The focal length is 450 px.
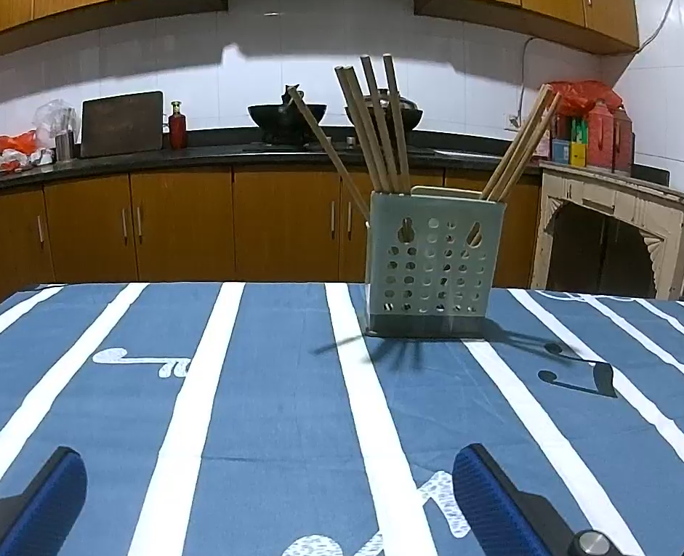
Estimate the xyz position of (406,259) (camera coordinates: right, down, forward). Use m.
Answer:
(0.062, -0.019, 0.428)

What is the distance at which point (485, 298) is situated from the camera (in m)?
0.453

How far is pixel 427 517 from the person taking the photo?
8.76 inches

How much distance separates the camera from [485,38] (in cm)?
198.5

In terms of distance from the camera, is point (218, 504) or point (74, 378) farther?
point (74, 378)

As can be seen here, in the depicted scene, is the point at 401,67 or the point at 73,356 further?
the point at 401,67

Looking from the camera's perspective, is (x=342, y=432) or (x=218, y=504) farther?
(x=342, y=432)

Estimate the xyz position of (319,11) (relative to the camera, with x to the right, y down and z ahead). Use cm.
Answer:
(-5.8, -129.0, 188.0)

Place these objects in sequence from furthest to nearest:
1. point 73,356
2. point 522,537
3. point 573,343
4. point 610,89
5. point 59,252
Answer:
point 610,89
point 59,252
point 573,343
point 73,356
point 522,537

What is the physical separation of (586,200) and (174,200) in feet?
4.659

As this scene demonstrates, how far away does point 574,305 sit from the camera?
1.930ft

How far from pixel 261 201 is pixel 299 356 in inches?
48.63

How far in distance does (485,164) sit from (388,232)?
1356 millimetres

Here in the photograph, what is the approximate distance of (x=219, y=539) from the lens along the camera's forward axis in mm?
196

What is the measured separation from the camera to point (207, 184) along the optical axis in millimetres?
1521

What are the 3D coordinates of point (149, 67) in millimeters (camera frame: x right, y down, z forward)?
(-884, -1057, 1857)

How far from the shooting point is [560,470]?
0.260m

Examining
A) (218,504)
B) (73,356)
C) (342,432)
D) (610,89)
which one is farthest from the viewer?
(610,89)

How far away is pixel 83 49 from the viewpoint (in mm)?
1772

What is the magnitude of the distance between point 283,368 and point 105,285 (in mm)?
332

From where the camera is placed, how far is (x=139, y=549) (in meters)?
0.179

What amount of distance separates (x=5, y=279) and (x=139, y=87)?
110.6 centimetres

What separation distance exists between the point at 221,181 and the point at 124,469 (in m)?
1.401
